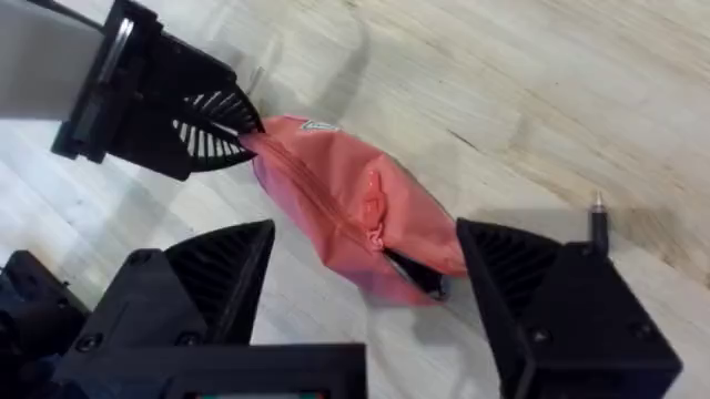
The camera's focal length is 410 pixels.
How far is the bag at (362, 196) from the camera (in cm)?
33.2
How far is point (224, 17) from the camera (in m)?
0.438
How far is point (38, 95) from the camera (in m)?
0.209
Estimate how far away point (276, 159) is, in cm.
30.7
